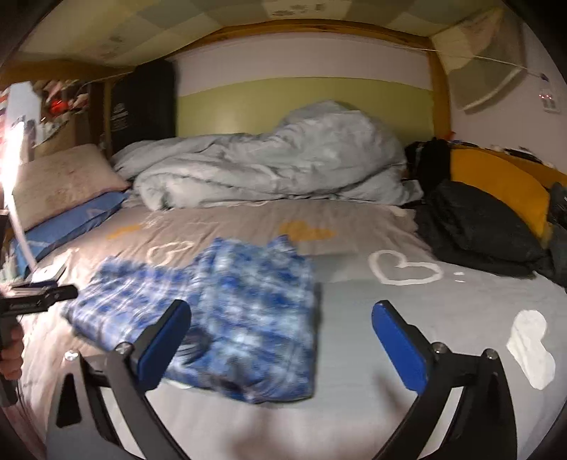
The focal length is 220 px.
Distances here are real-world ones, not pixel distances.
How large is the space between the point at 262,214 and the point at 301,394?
526 millimetres

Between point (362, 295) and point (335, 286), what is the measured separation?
0.045 metres

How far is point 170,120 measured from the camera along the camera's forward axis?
959mm

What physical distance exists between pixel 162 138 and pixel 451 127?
161.4 cm

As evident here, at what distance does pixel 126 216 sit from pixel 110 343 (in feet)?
2.450

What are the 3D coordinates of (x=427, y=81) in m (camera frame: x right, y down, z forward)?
(0.823, -0.891, 0.767)

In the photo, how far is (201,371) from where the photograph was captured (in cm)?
14.7

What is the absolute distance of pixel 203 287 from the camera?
0.668ft

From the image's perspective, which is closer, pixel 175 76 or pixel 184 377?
pixel 184 377

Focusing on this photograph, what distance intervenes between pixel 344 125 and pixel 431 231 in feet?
1.593

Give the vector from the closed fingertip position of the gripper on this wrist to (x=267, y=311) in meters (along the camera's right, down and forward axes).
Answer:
(-0.014, 0.032, 0.070)

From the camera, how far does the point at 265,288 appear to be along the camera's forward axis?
0.722 ft

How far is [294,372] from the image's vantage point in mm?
160

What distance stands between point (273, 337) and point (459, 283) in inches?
11.95

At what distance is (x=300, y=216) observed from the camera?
0.600m

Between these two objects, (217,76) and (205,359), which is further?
(217,76)

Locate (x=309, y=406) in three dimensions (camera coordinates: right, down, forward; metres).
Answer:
(0.025, 0.148, 0.150)

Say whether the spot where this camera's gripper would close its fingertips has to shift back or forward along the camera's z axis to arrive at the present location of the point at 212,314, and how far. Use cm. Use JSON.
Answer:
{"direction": "forward", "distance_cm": 5.1}

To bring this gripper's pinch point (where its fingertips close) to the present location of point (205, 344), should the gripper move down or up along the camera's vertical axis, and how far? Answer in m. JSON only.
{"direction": "down", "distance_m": 0.050}

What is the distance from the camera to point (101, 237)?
56.3 centimetres

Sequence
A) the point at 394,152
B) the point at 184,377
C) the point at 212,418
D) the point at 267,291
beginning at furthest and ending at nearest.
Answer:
the point at 394,152 > the point at 267,291 > the point at 184,377 > the point at 212,418

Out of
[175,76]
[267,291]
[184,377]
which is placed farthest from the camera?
[175,76]

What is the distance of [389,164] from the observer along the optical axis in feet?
2.116

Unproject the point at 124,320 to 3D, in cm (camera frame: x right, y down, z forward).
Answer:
(-20.1, 10.4, 21.3)

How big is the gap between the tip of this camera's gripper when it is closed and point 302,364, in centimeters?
8.5

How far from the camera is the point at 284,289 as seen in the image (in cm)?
22.6

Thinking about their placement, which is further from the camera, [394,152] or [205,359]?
[394,152]
